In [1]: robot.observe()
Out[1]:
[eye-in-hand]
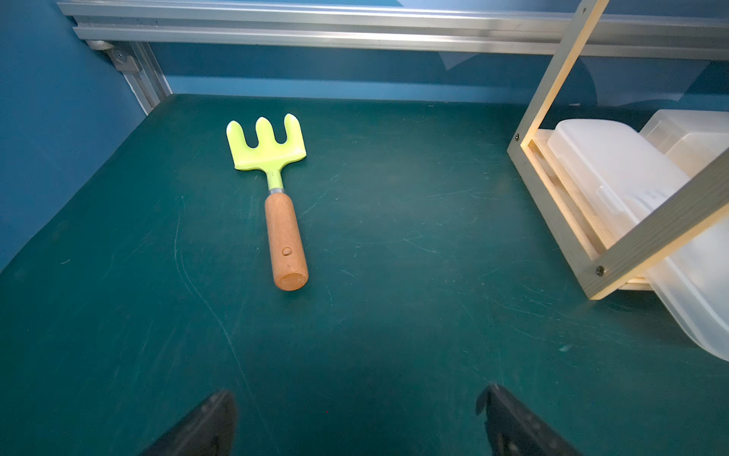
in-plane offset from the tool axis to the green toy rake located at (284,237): 5.1 centimetres to the left, then 1.3 centimetres up.
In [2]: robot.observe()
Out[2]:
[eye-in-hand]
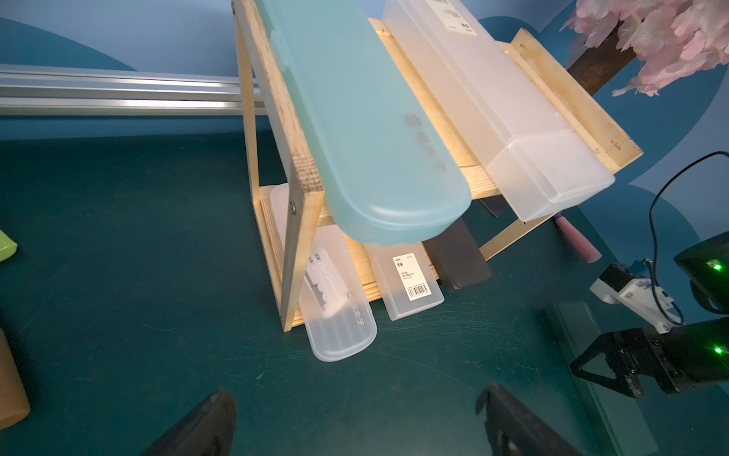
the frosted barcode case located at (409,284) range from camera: 30.1 centimetres.
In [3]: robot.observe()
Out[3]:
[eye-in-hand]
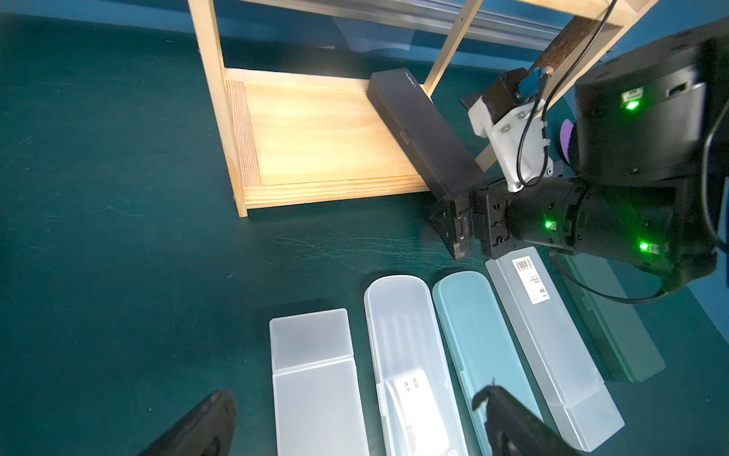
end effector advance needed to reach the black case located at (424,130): 28.9 centimetres.
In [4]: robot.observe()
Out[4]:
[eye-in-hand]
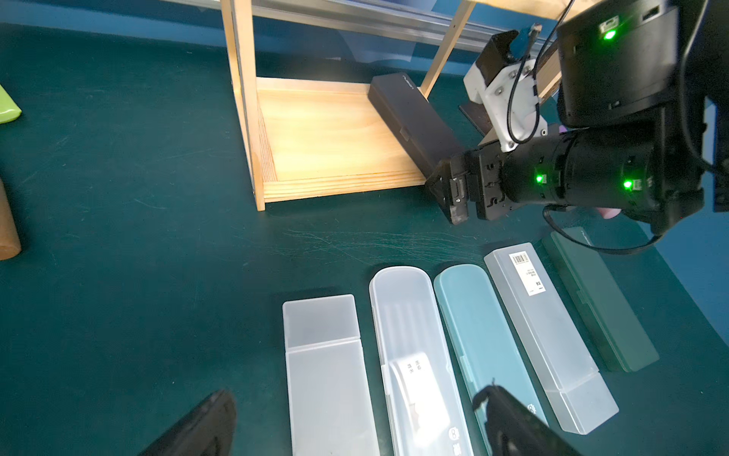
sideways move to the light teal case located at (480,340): 13.8 centimetres to the right.
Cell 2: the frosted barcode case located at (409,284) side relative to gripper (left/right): Right.
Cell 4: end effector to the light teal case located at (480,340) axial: 15.0 centimetres.
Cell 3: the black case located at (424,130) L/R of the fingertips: Right.
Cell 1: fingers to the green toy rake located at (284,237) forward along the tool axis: 9.4 centimetres.
